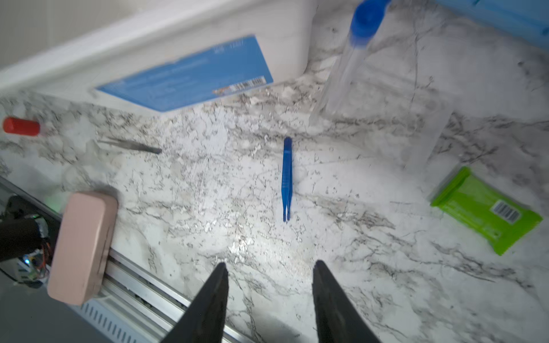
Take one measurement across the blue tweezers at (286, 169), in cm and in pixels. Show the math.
True size ~ 10.9 cm
Endpoints: (286, 137), (286, 219)
Size in the image = 219 - 137 = 82 px
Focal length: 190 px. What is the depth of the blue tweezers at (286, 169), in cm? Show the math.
Distance from the camera = focal length * true size / size in the image = 190 * 10.9 / 82 = 25.3 cm
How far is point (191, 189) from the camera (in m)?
0.304
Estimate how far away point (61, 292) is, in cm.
30.6
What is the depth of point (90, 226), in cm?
30.6
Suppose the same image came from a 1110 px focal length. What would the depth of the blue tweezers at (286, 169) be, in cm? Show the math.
Distance from the camera = focal length * true size / size in the image = 1110 * 10.9 / 82 = 147.5 cm
